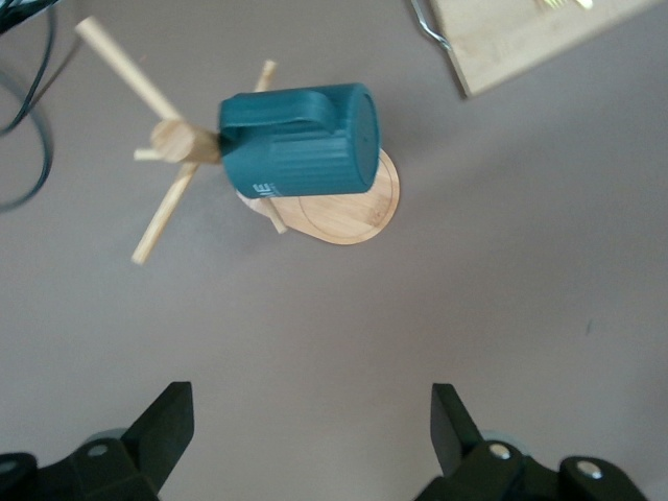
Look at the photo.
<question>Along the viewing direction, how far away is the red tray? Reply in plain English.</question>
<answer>I don't see a red tray.</answer>
<question>More than 20 centimetres between the camera and the cup?</question>
<answer>Yes</answer>
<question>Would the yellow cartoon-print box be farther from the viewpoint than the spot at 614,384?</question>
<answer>I can't find the yellow cartoon-print box in this picture.</answer>
<question>So is the rack near 360,208 further from the camera than 30 centimetres, would you say?</question>
<answer>Yes</answer>
<question>What's the camera's distance to the spot at 307,439? Reply in plain English.</question>
<answer>Roughly 59.5 centimetres.</answer>
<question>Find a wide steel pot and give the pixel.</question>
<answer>I'd need a view that shows the wide steel pot, and this one doesn't.</answer>
